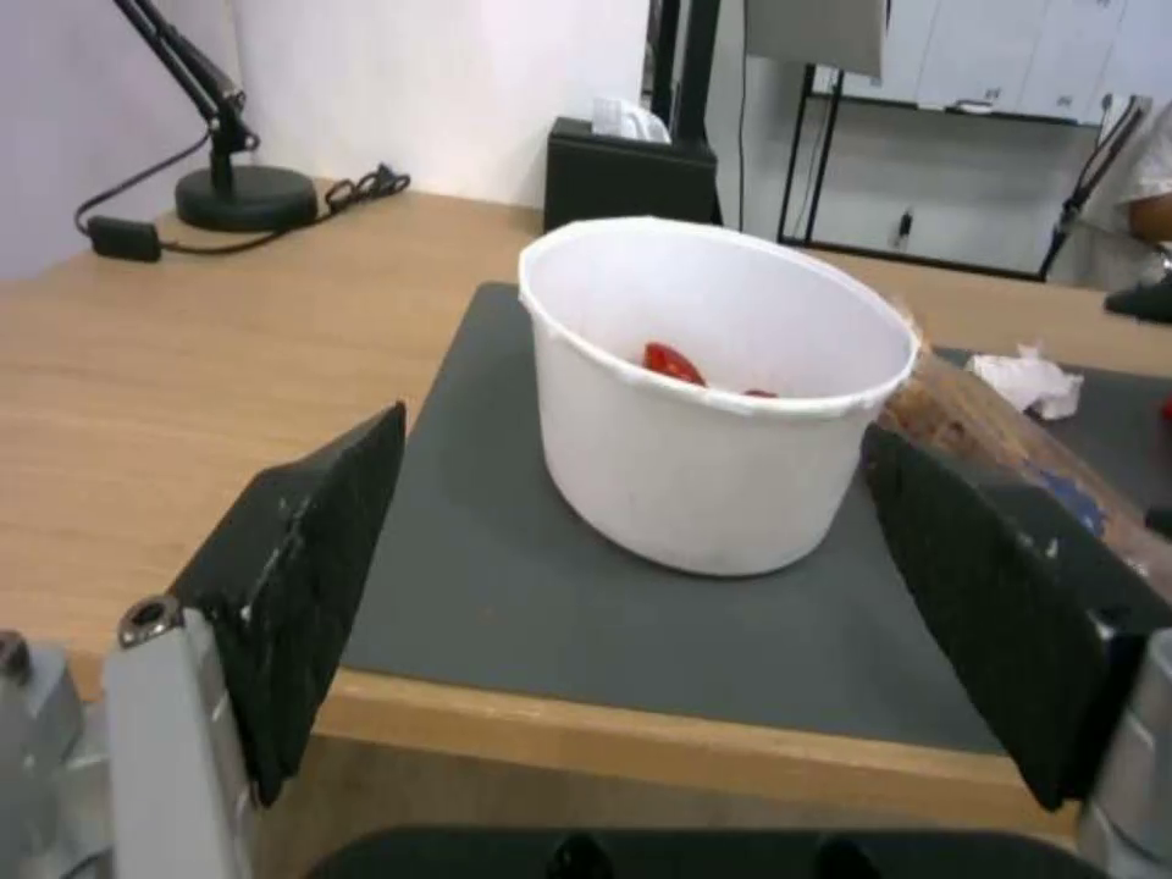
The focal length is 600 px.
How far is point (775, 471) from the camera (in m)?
0.276
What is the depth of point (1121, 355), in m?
0.653
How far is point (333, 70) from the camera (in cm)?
78.1
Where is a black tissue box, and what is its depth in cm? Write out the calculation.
Location: (600, 175)
Edges: (547, 174), (714, 181)
Span in the image = √((714 − 547)² + (181 − 174)²) = 167 px
True span ≈ 19.5 cm
Distance = focal length × true span / span in the image = 600 × 19.5 / 167 = 70.1 cm
